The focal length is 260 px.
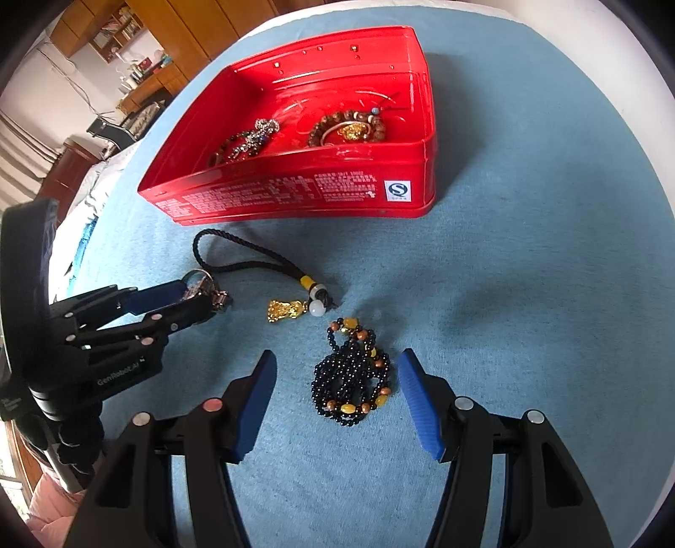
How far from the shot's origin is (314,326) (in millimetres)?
161

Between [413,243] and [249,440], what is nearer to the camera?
[249,440]

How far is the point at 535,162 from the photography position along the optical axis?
0.15m

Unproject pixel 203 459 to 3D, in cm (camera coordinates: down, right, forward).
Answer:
(4.3, -3.4, 4.9)

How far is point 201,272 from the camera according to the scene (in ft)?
0.66

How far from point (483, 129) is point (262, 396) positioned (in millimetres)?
260

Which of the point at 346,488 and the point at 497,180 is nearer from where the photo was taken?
the point at 346,488

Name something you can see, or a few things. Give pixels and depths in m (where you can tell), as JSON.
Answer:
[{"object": "black bead strand", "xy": [352, 379]}, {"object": "dark chair", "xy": [112, 130]}, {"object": "cluttered shelf", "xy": [113, 33]}, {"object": "blue cloth", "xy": [527, 274], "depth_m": 0.134}]

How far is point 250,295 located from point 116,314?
10.9 centimetres

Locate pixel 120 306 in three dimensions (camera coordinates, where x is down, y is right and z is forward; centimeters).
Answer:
(1.4, -16.0, 14.2)

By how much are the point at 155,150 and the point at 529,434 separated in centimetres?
56.3

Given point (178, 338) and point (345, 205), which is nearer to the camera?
point (345, 205)

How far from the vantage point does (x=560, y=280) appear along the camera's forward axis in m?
0.13

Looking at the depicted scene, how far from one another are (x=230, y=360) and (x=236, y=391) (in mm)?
99

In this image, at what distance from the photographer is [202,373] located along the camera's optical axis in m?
0.17

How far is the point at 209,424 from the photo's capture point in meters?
0.06

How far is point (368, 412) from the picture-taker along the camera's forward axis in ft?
0.42

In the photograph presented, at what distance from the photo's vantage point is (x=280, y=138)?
0.23 metres
